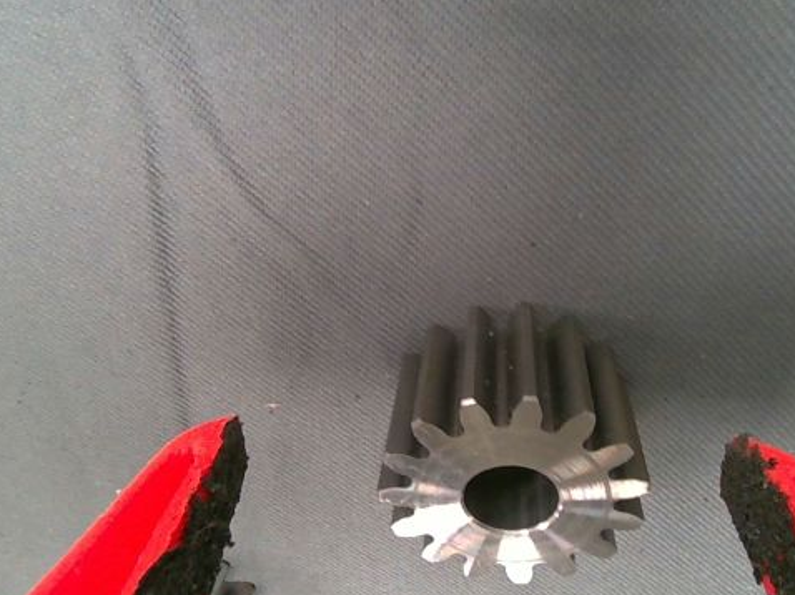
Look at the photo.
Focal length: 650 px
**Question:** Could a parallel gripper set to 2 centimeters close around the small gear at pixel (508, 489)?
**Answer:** no

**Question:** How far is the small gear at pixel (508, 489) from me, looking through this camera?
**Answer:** It's 4.2 inches away.

